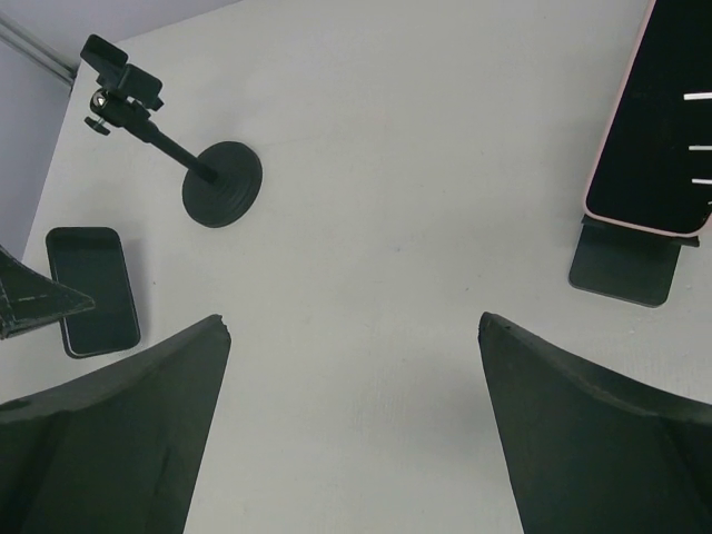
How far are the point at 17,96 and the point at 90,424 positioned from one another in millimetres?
914

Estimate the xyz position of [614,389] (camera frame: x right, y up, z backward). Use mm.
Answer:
(49, -22, -82)

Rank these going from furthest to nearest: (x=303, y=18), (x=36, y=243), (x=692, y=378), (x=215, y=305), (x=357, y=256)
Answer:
(x=36, y=243), (x=303, y=18), (x=215, y=305), (x=357, y=256), (x=692, y=378)

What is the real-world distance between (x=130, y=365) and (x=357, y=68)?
1.612 feet

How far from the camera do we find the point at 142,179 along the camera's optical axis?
606mm

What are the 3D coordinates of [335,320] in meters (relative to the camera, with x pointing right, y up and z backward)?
(-0.022, -0.047, -0.430)

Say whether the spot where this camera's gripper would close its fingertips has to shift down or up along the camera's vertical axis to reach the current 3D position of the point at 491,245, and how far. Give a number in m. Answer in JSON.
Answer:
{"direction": "up", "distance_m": 0.043}

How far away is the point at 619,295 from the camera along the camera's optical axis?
0.337 metres

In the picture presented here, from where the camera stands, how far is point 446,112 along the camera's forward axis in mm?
447

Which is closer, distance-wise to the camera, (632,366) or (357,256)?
(632,366)

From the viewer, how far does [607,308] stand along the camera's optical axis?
1.121ft

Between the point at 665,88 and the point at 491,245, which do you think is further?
the point at 491,245

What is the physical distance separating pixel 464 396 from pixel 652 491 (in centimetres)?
31.4

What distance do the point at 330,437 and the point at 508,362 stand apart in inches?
12.35

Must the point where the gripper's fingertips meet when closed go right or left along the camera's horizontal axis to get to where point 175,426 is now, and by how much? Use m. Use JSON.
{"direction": "left", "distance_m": 0.044}

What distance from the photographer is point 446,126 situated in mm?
443

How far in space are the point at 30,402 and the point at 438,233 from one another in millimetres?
368

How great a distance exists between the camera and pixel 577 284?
35.1 cm

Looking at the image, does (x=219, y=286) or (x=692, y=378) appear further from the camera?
(x=219, y=286)

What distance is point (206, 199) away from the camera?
1.722 ft

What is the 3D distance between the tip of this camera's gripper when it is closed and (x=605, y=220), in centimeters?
23.1

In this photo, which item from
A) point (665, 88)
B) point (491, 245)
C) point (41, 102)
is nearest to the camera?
point (665, 88)

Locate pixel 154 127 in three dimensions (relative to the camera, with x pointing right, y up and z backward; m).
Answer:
(-0.202, 0.145, -0.429)

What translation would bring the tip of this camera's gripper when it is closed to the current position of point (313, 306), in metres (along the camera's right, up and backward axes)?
(-0.044, -0.017, -0.295)

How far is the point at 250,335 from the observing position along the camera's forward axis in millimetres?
464

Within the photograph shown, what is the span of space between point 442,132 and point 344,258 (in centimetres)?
16.3

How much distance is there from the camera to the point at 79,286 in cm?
49.5
